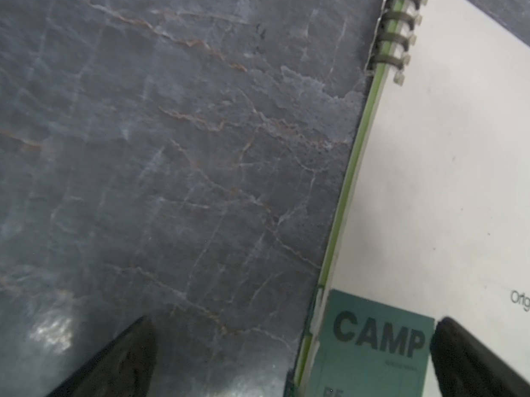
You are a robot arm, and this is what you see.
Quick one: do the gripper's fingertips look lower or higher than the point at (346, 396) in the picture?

Higher.

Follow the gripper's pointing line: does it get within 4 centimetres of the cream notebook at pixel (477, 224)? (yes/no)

No.

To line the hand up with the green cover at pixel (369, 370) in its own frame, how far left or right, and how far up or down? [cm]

3.0 right, 3.9 down

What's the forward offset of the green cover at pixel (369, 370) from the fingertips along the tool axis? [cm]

0.9

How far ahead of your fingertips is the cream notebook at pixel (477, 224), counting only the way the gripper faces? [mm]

56

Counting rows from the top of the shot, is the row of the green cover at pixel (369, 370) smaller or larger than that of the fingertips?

Larger.

